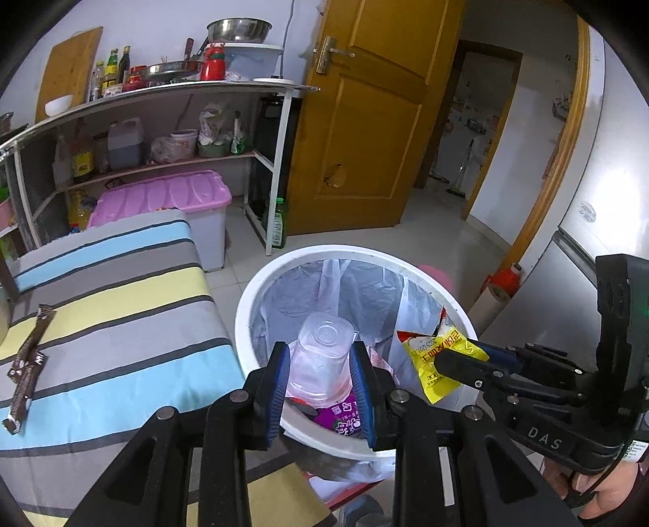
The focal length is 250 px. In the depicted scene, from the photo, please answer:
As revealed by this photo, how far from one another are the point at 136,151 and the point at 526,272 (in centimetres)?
174.5

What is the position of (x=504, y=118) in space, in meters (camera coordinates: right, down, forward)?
(1.622, -1.464, 1.390)

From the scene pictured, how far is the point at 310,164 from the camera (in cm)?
102.3

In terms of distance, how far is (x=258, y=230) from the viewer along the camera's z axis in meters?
1.150

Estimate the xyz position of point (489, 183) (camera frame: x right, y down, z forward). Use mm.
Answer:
(1588, -950, 1831)

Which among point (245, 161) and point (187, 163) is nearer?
point (187, 163)

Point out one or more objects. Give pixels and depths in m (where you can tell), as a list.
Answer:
- clear plastic liner (291,297)
- pinkish residue (321,357): 0.143 m
- purple wrapper (345,418): 0.208 m

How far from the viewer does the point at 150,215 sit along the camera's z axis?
29.0 centimetres

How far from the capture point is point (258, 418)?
2.78 inches

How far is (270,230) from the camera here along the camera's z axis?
101.9 cm

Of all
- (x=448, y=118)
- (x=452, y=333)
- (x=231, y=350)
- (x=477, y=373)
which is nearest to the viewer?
(x=477, y=373)

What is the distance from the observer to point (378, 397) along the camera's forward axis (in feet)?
0.257

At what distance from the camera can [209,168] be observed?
3.407 ft

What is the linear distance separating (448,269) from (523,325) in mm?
894

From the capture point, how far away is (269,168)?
872 mm

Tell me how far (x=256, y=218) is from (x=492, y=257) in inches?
72.17

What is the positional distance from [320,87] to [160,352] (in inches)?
41.34
